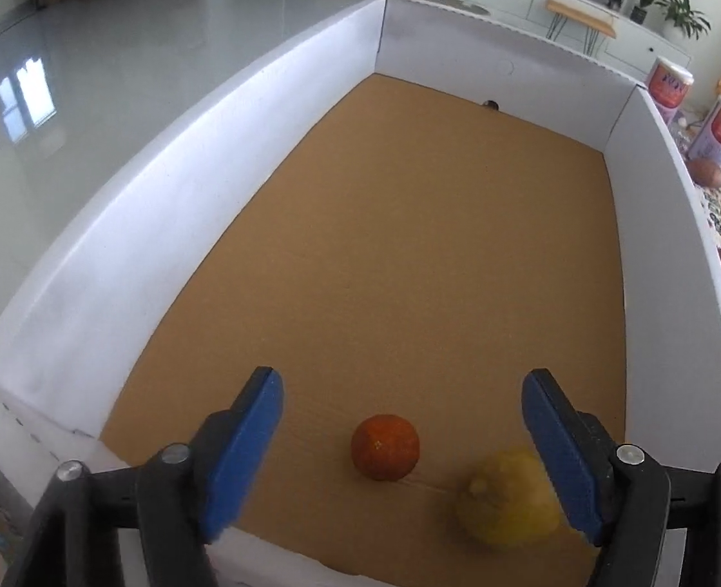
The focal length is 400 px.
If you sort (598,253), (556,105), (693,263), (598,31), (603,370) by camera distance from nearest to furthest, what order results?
(693,263)
(603,370)
(598,253)
(556,105)
(598,31)

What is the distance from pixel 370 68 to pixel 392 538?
41.9cm

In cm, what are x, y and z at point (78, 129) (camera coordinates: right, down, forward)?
(-118.9, -64.0, 124.1)

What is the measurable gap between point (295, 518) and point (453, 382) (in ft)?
0.37

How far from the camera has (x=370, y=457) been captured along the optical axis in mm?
170

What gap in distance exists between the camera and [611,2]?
5.649ft

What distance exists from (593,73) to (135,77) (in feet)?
6.35

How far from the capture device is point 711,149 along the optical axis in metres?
0.38

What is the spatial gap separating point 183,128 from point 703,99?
322.2 centimetres

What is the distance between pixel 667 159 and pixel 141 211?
0.35 metres

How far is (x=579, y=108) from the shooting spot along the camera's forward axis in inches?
12.99

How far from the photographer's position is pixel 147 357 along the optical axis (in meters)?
0.20

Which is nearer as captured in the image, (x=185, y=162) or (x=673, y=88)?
(x=185, y=162)

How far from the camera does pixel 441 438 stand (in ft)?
0.64

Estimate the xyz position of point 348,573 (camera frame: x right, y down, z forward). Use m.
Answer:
(-0.009, 0.132, 0.155)

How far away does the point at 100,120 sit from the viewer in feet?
4.18

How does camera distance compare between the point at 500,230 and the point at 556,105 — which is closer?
the point at 500,230

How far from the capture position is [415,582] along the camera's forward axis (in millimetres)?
153

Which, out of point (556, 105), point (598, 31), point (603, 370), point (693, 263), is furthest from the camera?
point (598, 31)

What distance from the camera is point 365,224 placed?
0.27 metres

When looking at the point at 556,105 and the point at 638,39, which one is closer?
the point at 556,105

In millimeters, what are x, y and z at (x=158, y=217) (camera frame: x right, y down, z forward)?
(-107, -38, 188)

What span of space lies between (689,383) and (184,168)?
0.29 meters
